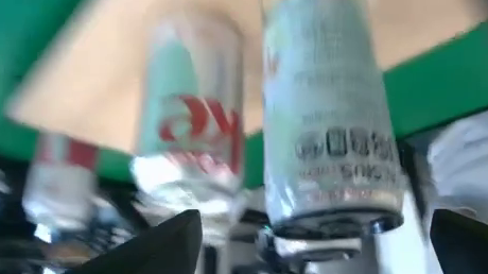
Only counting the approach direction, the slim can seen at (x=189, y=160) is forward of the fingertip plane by 0.079 metres.
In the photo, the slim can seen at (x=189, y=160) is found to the left of the gripper.
